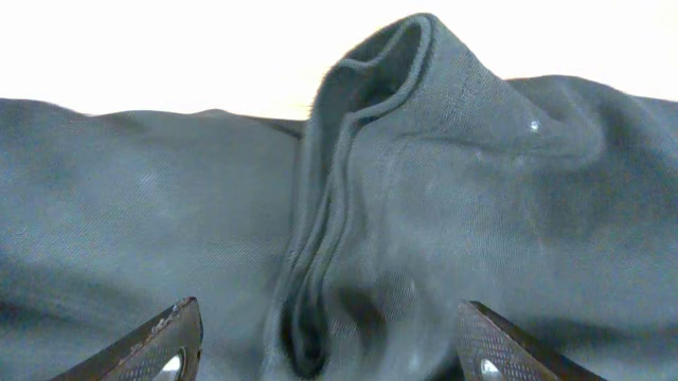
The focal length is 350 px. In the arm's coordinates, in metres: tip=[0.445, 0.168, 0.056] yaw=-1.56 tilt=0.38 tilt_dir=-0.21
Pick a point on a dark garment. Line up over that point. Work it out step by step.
Dark garment: pixel (477, 186)
Where the gripper would land: (326, 272)
Gap right in the image ~ 0.065 m
Gap up in the image ~ 0.033 m
Image right, in the arm's axes = (cos(yaw), sin(yaw)) = (cos(-1.56), sin(-1.56)) = (0.011, -1.000)
Image up, in the arm's axes = (-sin(yaw), cos(yaw)) = (1.000, 0.011)
Move = gap right * image right + gap up * image up = 0.065 * (0.011, -1.000) + 0.033 * (1.000, 0.011) = (0.034, -0.065) m
New position = tip + move = (0.445, 0.168) + (0.034, -0.065) = (0.479, 0.103) m
Length of the move = sqrt(0.034**2 + (-0.065)**2) = 0.073 m
Lined up to begin with (within 0.02 m)? 0.073 >= 0.02, so no
